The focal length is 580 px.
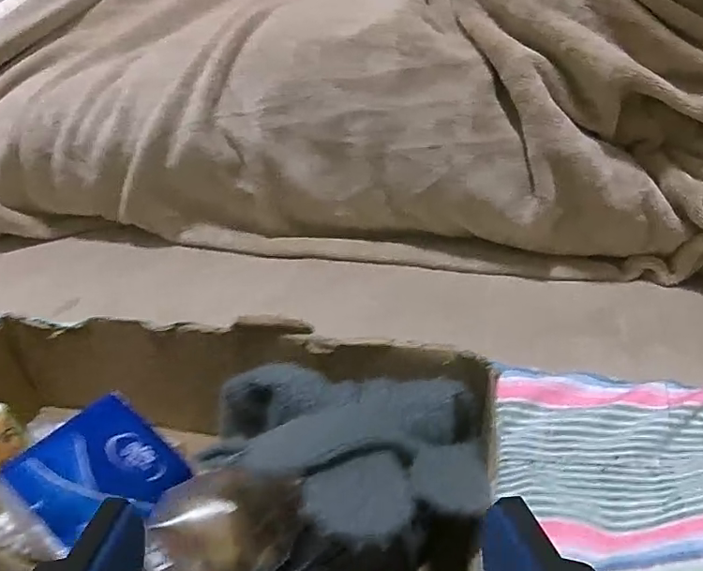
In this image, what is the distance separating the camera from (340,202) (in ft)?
1.38

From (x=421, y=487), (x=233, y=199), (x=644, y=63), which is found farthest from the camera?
(x=233, y=199)

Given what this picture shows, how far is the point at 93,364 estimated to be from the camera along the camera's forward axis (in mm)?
271

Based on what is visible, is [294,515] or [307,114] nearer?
[294,515]

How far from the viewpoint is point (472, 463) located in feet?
0.55

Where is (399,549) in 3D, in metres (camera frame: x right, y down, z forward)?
(0.017, 0.089, 0.182)

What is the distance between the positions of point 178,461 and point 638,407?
225 mm

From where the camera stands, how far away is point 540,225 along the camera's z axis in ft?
1.26

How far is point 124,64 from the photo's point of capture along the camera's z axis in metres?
0.46

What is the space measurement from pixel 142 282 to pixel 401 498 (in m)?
0.35

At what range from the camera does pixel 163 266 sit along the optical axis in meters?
0.46

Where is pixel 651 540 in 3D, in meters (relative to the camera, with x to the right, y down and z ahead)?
(0.134, 0.107, 0.210)

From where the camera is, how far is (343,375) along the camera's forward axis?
23.6 centimetres

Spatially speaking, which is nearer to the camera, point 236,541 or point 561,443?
point 236,541

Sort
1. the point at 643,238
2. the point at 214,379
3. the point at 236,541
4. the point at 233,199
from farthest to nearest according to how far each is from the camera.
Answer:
the point at 233,199 > the point at 643,238 > the point at 214,379 > the point at 236,541

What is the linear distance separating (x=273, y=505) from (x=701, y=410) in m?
0.23

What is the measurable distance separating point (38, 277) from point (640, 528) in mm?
494

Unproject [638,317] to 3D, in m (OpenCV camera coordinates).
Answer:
(0.198, 0.017, 0.362)

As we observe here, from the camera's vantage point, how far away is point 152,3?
0.56 meters

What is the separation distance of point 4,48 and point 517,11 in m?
0.51

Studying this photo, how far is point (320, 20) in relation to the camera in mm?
418

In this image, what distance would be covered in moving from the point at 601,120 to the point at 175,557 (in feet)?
1.19

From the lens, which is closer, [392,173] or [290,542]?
[290,542]
